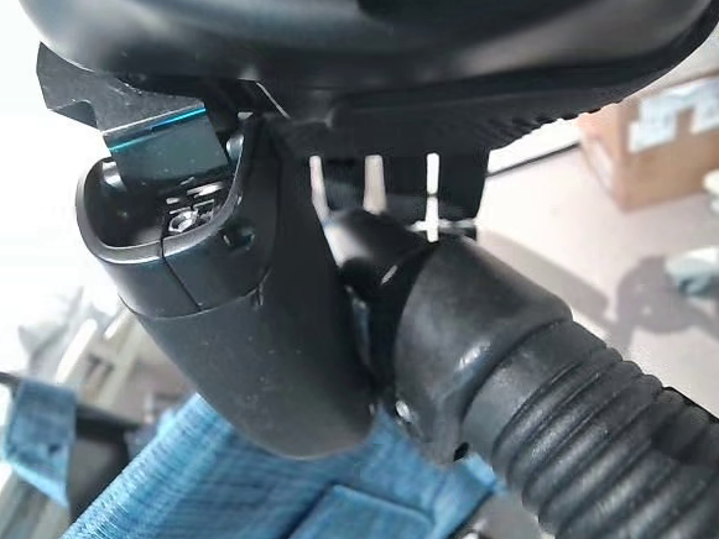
The depth of the surface at x=552, y=371 is 0.079 metres.
The real-world distance between the surface at x=593, y=101 and the surface at x=303, y=412 is approximately 0.088 metres.
Out of the surface at x=619, y=188 and the surface at x=593, y=101, closest to the camera is the surface at x=593, y=101.
Relative to the camera, the surface at x=234, y=233 sits at a depth of 0.061 metres.
The surface at x=303, y=412 lies at roughly 0.090 metres from the camera.
The depth of the surface at x=300, y=313 is 0.076 metres.
The direct distance between the surface at x=234, y=233 and the surface at x=300, y=313 works out to 0.022 metres.
The surface at x=619, y=188 and the surface at x=552, y=371 sit about 0.784 metres from each other.
